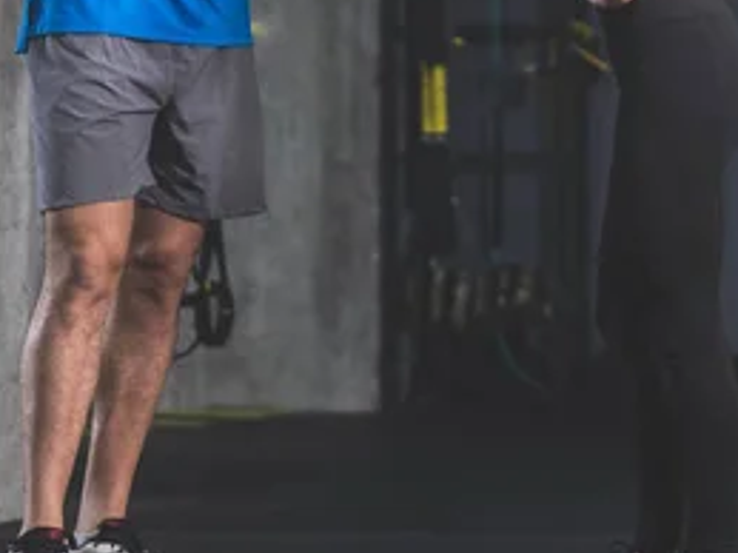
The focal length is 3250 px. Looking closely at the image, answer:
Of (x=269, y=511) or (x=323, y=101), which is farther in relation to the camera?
(x=323, y=101)

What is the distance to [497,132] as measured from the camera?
1190 cm

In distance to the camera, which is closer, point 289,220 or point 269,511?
point 269,511

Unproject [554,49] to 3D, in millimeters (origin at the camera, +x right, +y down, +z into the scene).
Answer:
(671, -821, 11801)

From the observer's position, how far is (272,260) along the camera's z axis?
10785 mm

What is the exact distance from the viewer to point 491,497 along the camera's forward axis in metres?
7.41

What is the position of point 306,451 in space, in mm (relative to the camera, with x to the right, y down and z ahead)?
(-171, 479, 8862)

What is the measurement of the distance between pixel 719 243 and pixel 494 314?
6334 millimetres

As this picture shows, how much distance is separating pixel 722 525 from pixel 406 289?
19.8ft

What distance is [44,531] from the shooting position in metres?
5.14

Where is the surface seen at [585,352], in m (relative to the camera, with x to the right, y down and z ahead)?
(0.81, 0.28, 12.16)

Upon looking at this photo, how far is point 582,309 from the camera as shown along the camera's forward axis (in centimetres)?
1222

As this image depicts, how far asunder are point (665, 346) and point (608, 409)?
5571mm

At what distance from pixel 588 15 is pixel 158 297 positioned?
661 cm

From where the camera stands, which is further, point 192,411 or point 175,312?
point 192,411

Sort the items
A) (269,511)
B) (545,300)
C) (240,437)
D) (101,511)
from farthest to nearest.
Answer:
(545,300) > (240,437) > (269,511) > (101,511)

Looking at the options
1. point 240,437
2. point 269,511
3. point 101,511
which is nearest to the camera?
point 101,511

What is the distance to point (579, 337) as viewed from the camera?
40.0 feet

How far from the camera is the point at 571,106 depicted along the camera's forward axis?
1191cm

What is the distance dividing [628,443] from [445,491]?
1666 millimetres

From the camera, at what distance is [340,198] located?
35.4 feet

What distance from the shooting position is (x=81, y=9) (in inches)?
205

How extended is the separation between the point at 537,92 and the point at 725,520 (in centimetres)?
720
